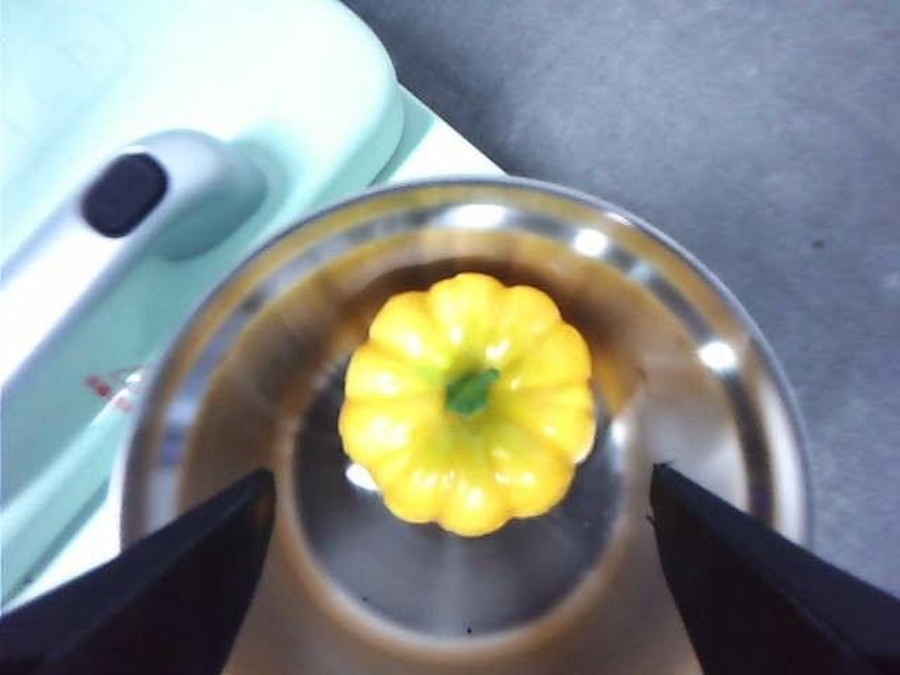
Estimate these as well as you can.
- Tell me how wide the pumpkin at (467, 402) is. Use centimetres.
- ~7.3 centimetres.
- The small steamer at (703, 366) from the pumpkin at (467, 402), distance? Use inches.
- ~2.4 inches.
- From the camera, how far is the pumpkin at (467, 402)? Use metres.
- ~0.174 metres.
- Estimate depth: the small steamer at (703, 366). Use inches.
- ~5.9 inches.
